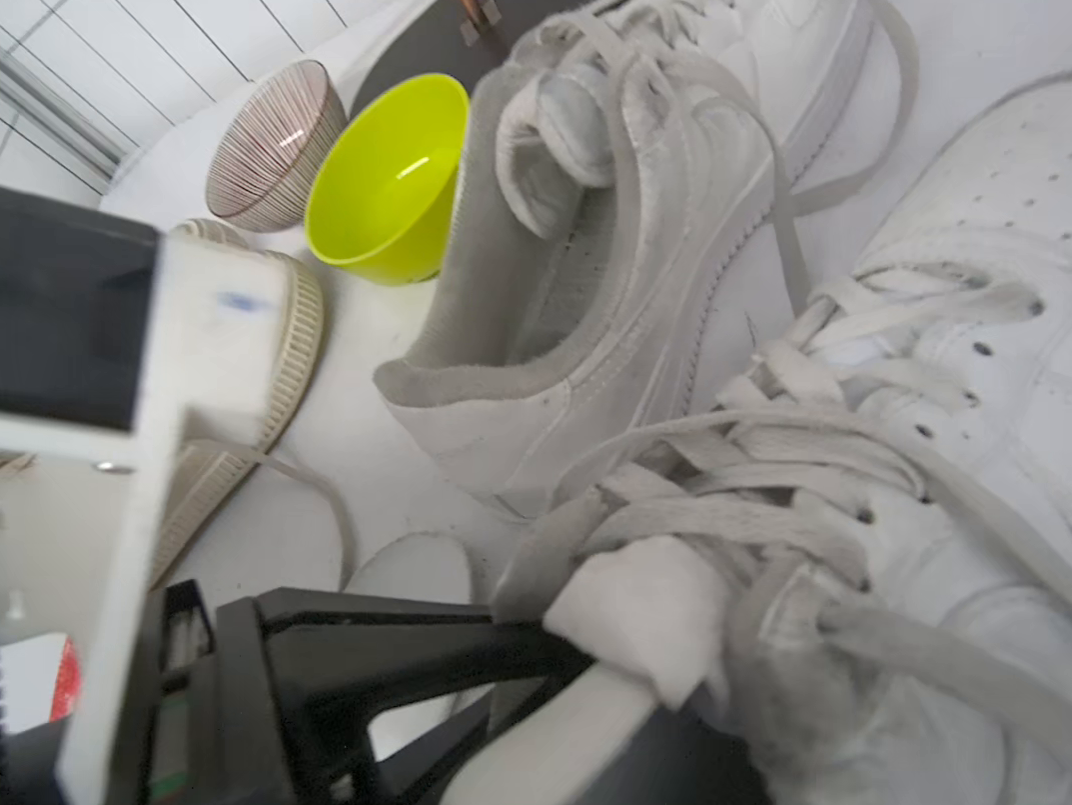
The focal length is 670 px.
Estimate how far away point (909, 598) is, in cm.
11.7
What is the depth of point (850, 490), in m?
0.12
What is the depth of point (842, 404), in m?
0.14
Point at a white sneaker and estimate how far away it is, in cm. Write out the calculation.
Location: (615, 168)
Opposite edges: (499, 69), (734, 252)
Span in pixels = √((734 - 499)² + (252 - 69)²) = 298 px
Physical span ≈ 9.7 cm
Distance = focal length × physical span / span in pixels = 670 × 9.7 / 298 = 21.8 cm
